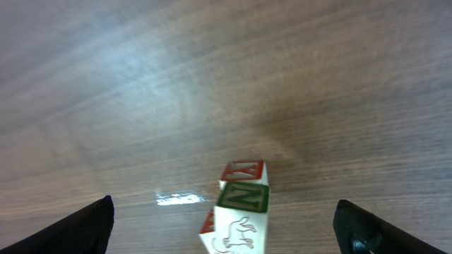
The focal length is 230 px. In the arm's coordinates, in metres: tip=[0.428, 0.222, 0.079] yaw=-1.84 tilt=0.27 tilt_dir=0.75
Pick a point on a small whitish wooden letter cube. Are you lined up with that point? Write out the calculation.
Small whitish wooden letter cube: pixel (242, 204)
Going straight down, the gripper lands at: (250, 138)
Gap right in the picture ≈ 0.003 m
Gap up in the picture ≈ -0.022 m
Picture right, in the arm's axes = (cos(yaw), sin(yaw)) = (cos(-1.84), sin(-1.84)) = (-0.266, -0.964)
Picture up, in the arm's axes = (-sin(yaw), cos(yaw)) = (0.964, -0.266)
Move = gap right × picture right + gap up × picture up = 0.003 × (-0.266, -0.964) + (-0.022) × (0.964, -0.266) = (-0.022, 0.003) m
Target = tip + move = (0.428, 0.222) + (-0.022, 0.003) = (0.406, 0.225) m
Length of the move = √((-0.022)² + 0.003²) = 0.022 m
Lined up (within 0.02 m)? 0.022 ≥ 0.02, so no
